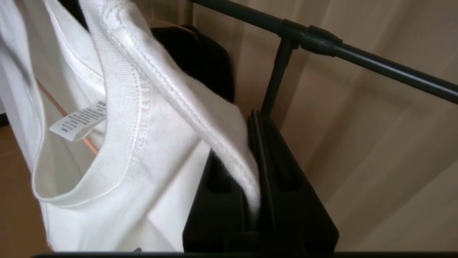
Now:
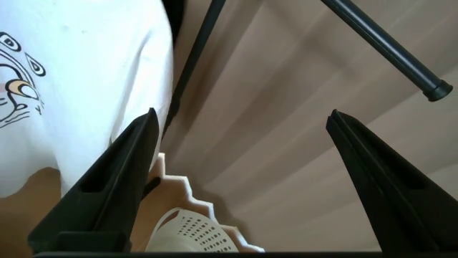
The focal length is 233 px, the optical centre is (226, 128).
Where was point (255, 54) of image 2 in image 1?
[308, 112]
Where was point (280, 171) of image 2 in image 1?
[365, 222]
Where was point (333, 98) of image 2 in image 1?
[404, 139]
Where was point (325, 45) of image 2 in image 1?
[379, 91]
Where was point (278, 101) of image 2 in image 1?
[343, 151]
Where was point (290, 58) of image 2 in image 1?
[345, 109]
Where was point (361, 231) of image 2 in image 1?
out of view
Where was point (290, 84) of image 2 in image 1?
[352, 132]
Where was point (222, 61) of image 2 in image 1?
[278, 124]
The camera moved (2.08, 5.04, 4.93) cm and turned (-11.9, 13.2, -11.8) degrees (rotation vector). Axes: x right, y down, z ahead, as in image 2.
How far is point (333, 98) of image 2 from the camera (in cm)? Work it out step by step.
Match in image 1: (404, 139)
Lens distortion: small
With the camera's turn undone = (404, 139) rotated by (11.9, -13.2, 11.8) degrees = (330, 119)
Shift in y = 119 - 98 = 21 px
Pixels from centre = 119 - 128 = -9 px
Depth = (focal length × move down - pixels from centre × move ahead) / shift = (233 × 5.04 - (-9) × 4.93) / 21 = (1174.32 - (-44.37)) / 21 = 1218.69 / 21 = 58.0 cm
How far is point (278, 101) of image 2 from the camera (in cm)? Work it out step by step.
Match in image 1: (343, 151)
Lens distortion: small
With the camera's turn undone = (343, 151) rotated by (11.9, -13.2, 11.8) degrees = (280, 119)
Shift in y = 119 - 101 = 18 px
Pixels from centre = 119 - 128 = -9 px
Depth = (focal length × move down - pixels from centre × move ahead) / shift = (233 × 5.04 - (-9) × 4.93) / 18 = (1174.32 - (-44.37)) / 18 = 1218.69 / 18 = 67.7 cm
